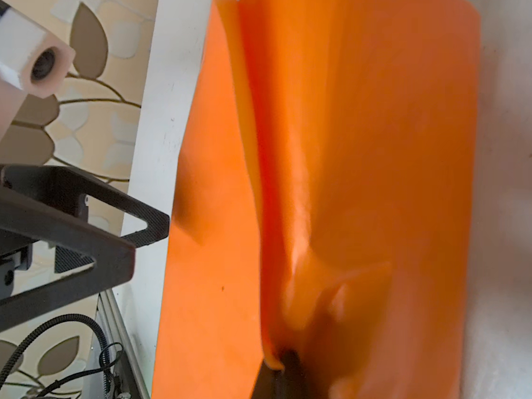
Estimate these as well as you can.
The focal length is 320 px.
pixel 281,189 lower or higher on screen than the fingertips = higher
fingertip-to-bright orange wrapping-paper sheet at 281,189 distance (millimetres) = 51
